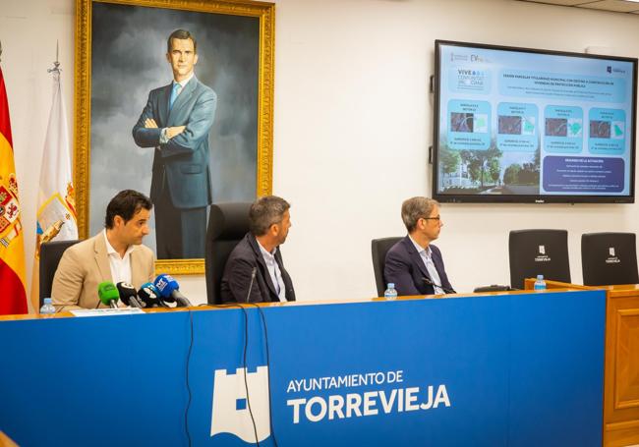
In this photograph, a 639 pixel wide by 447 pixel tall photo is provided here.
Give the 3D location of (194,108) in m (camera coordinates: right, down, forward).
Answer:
(-0.78, -0.72, 5.09)

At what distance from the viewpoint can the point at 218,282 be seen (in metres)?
3.69

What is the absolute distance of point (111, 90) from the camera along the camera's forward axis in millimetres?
4855

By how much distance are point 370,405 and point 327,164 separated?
268 centimetres

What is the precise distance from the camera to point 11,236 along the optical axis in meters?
4.34

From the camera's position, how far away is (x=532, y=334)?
3.49 metres

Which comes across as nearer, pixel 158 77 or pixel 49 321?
pixel 49 321

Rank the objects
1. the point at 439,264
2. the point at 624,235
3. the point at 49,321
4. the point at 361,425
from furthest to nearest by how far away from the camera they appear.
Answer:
the point at 624,235
the point at 439,264
the point at 361,425
the point at 49,321

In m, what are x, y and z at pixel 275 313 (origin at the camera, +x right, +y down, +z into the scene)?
(-0.16, 0.33, 2.96)

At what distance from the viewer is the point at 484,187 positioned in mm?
5988

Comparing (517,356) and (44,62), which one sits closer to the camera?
(517,356)

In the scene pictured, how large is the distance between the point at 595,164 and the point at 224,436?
4462 mm

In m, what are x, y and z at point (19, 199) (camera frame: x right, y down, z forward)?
(-1.68, -0.13, 4.56)

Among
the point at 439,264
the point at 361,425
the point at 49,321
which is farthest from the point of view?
the point at 439,264

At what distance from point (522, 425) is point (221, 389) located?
1.37 metres

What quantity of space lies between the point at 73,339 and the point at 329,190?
3149 millimetres

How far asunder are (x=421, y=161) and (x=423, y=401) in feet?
9.50

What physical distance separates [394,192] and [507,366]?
2.50 meters

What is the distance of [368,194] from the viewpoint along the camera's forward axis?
570 cm

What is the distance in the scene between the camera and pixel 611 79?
21.0 feet

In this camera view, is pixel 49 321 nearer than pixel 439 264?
Yes

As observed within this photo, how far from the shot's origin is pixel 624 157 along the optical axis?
648cm

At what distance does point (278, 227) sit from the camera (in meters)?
3.68
